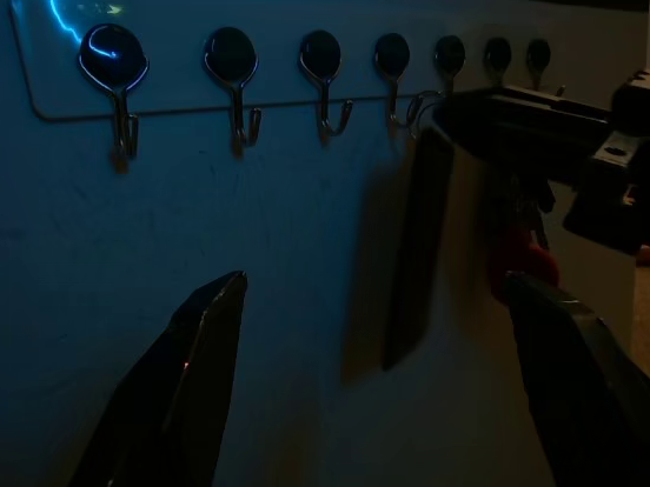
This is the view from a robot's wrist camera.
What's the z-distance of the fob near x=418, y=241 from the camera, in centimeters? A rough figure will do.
23
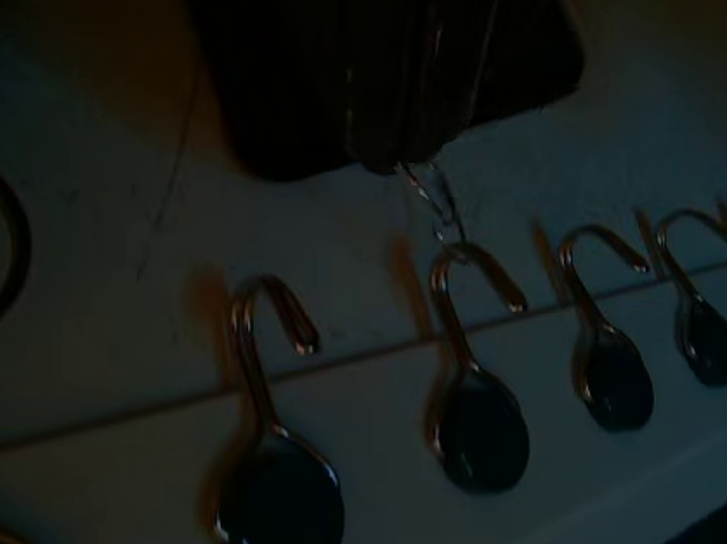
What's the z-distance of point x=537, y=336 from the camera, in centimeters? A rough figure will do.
14
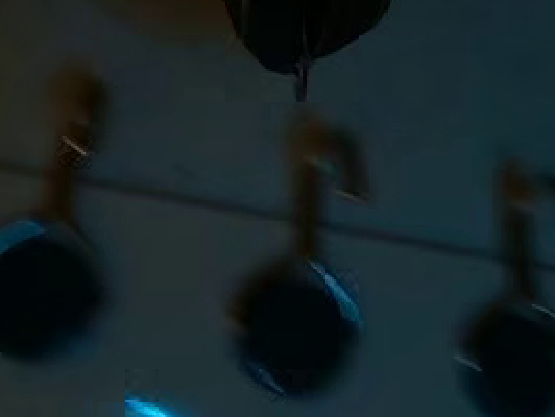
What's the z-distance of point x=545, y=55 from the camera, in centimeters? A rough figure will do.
15
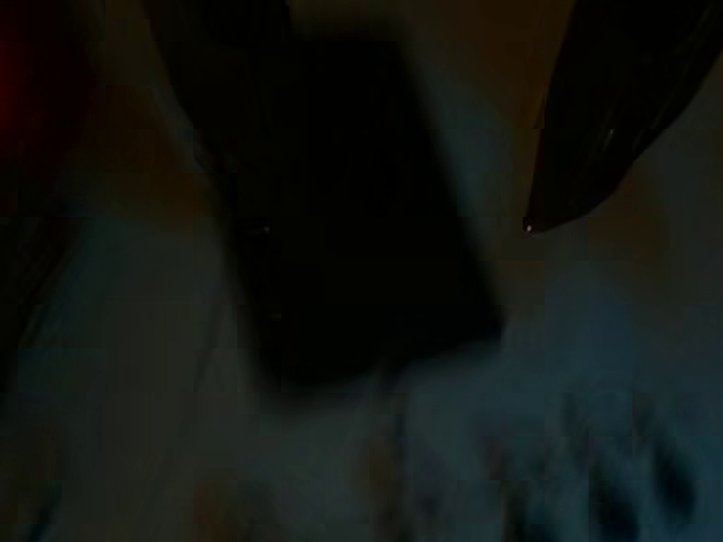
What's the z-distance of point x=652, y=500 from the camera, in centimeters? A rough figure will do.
18
